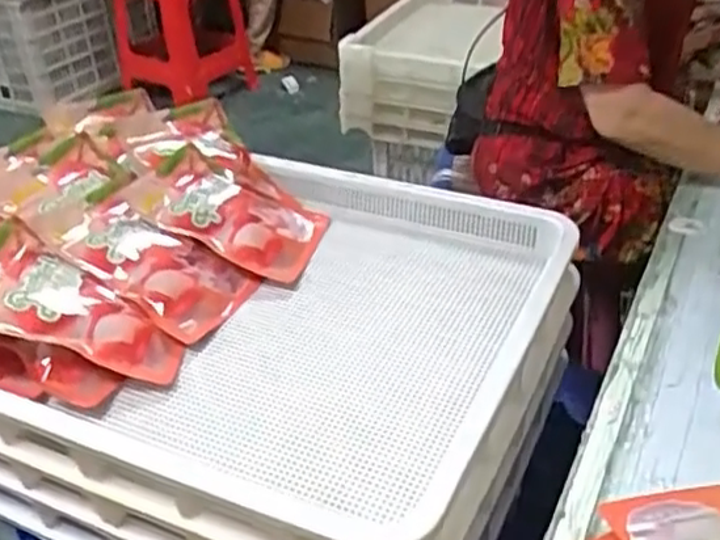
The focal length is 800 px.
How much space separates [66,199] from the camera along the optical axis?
887 millimetres

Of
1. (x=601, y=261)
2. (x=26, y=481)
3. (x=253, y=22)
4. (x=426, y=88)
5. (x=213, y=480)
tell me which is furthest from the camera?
(x=253, y=22)

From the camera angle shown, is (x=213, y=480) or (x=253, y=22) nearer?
(x=213, y=480)

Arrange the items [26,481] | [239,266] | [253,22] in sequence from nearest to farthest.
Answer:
[26,481] → [239,266] → [253,22]

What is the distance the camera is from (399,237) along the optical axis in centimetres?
96.2

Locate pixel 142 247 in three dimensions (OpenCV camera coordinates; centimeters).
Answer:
(-23.4, -2.5, 86.9)

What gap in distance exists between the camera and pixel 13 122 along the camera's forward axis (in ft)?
8.856

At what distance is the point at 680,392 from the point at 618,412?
0.058 meters

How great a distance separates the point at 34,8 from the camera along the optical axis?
2.489m

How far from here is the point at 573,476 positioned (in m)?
0.619

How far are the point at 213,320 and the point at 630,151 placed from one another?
564mm

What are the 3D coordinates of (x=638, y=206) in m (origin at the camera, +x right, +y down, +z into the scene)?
(0.385, -0.088, 1.086)

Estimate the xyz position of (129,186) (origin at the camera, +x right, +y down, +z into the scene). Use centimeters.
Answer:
(-25.5, -9.2, 89.5)

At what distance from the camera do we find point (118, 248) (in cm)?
85.4

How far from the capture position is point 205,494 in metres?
0.628

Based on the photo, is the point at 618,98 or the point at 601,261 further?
the point at 601,261

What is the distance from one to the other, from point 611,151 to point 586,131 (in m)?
0.055

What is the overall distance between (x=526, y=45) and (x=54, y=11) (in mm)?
2035

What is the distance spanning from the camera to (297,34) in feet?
8.716

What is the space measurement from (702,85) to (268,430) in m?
1.386

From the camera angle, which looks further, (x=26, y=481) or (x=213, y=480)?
(x=26, y=481)

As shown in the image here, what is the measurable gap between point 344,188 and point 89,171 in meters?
0.299

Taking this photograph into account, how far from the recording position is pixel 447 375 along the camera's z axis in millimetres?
769
